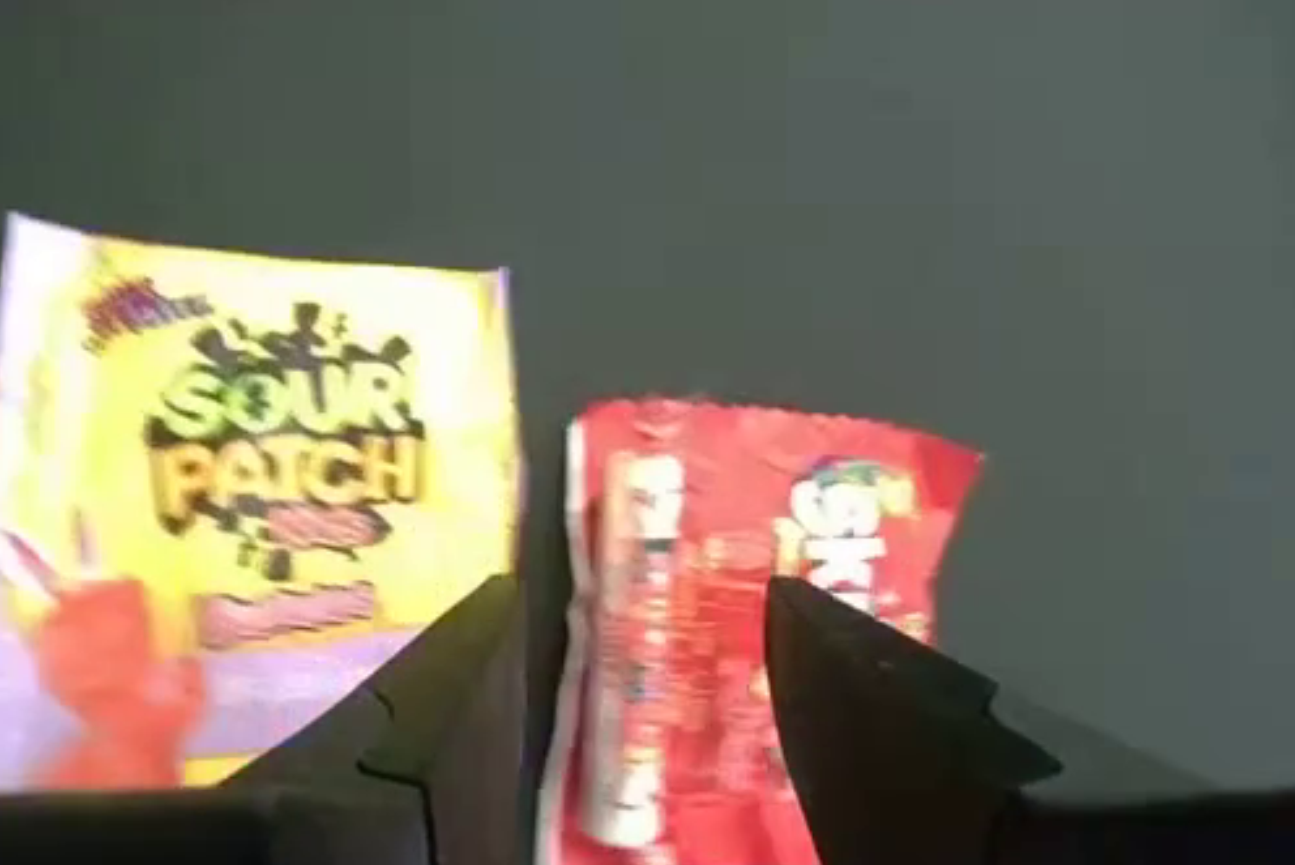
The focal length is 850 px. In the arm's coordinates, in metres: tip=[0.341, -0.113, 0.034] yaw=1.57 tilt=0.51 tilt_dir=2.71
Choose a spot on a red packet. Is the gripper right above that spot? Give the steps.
Red packet: pixel (727, 495)
Spot straight below the gripper: (599, 601)
Error right in the picture ≈ 0.022 m
Error up in the picture ≈ 0.018 m
Picture right, in the arm's axes = (cos(yaw), sin(yaw)) = (cos(1.57), sin(1.57)) = (0.001, 1.000)
Picture up, in the arm's axes = (-sin(yaw), cos(yaw)) = (-1.000, 0.001)
Move = error right × picture right + error up × picture up = 0.022 × (0.001, 1.000) + 0.018 × (-1.000, 0.001) = (-0.018, 0.022) m
Target = tip + move = (0.341, -0.113) + (-0.018, 0.022) = (0.323, -0.091) m
Length of the move = √((-0.018)² + 0.022²) = 0.028 m
Lined up (within 0.02 m)? 0.028 ≥ 0.02, so no
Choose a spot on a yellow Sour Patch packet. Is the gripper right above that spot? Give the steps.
Yellow Sour Patch packet: pixel (251, 508)
Spot straight below the gripper: (599, 601)
Error right in the picture ≈ -0.053 m
Error up in the picture ≈ 0.014 m
Picture right, in the arm's axes = (cos(yaw), sin(yaw)) = (cos(1.57), sin(1.57)) = (0.001, 1.000)
Picture up, in the arm's axes = (-sin(yaw), cos(yaw)) = (-1.000, 0.001)
Move = error right × picture right + error up × picture up = -0.053 × (0.001, 1.000) + 0.014 × (-1.000, 0.001) = (-0.014, -0.053) m
Target = tip + move = (0.341, -0.113) + (-0.014, -0.053) = (0.327, -0.166) m
Length of the move = √((-0.014)² + (-0.053)²) = 0.055 m
Lined up (within 0.02 m)? 0.055 ≥ 0.02, so no
